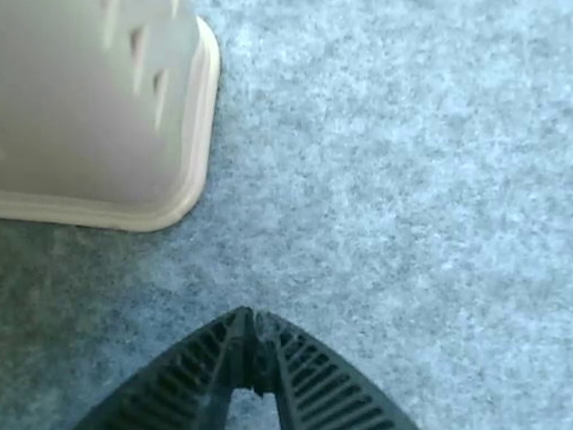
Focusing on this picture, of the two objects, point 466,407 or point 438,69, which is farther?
point 438,69

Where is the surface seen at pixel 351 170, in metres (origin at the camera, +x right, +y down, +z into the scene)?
(0.020, -0.014, 0.155)

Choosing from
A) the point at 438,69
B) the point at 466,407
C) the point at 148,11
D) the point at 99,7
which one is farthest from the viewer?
the point at 438,69

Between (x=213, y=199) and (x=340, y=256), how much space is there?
4.2 centimetres

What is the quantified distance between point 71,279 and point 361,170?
0.303ft

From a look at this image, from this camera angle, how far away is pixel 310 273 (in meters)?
0.15

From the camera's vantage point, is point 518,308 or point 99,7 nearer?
point 99,7

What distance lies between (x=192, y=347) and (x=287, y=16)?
11.5cm

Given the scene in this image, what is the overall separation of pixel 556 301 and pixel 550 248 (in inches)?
0.62

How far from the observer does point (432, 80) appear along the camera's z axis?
162 millimetres

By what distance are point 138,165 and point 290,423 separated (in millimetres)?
66

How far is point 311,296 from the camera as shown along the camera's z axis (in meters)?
0.15

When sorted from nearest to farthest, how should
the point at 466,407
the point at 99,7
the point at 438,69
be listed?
1. the point at 99,7
2. the point at 466,407
3. the point at 438,69

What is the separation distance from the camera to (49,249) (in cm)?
14.9

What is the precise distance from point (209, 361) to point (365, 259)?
0.07 m

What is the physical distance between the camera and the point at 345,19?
167mm

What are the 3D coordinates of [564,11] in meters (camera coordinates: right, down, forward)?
(0.092, -0.067, 0.168)

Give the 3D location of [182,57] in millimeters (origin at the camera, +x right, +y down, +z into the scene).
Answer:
(-27, -41, 132)

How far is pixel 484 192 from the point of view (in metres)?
0.15

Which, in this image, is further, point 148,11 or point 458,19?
point 458,19

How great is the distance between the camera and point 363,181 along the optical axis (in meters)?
0.15

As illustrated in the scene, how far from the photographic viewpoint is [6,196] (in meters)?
0.14

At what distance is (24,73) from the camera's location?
2.77 inches
